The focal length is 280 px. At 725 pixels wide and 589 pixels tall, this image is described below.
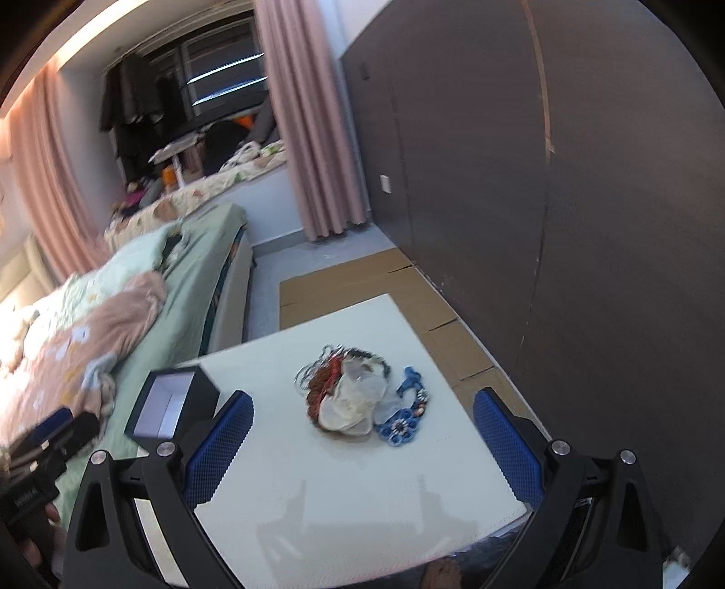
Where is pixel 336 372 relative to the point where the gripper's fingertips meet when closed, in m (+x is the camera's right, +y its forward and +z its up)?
(-0.030, 0.180, -0.033)

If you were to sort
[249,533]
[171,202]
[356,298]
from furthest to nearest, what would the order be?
[171,202]
[356,298]
[249,533]

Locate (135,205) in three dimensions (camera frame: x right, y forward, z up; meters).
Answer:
(-1.968, 1.679, 0.918)

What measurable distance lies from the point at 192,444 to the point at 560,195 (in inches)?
23.40

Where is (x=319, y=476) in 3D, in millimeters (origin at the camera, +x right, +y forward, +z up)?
(-43, 243, -167)

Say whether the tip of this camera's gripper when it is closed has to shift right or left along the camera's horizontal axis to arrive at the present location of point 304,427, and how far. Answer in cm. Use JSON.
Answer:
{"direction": "left", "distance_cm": 6.7}

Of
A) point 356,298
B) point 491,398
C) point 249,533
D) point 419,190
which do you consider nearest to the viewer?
point 491,398

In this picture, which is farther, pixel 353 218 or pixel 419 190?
pixel 353 218

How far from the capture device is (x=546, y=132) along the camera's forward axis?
352 mm

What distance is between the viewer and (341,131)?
1399 mm

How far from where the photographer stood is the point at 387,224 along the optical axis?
1.590m

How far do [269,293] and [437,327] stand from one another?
2.939 feet

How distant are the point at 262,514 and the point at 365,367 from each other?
20.3 cm

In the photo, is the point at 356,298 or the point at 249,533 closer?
the point at 249,533

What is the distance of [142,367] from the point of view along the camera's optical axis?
0.434m

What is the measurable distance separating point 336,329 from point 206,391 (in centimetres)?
21.1

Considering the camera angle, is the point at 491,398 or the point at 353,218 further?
the point at 353,218

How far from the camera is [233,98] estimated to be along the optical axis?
72.26 inches

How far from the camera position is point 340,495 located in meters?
0.223

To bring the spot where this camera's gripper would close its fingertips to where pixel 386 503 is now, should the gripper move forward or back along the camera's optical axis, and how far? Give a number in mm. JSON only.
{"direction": "forward", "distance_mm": 80}

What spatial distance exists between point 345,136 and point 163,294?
53.19 inches

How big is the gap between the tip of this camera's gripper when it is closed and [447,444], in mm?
168

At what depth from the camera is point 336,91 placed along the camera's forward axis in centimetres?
125.4

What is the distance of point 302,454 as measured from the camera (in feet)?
0.875

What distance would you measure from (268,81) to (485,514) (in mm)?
1871

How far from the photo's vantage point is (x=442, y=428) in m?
0.256

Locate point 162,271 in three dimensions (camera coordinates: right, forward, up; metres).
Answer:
(-0.715, 0.802, 0.140)
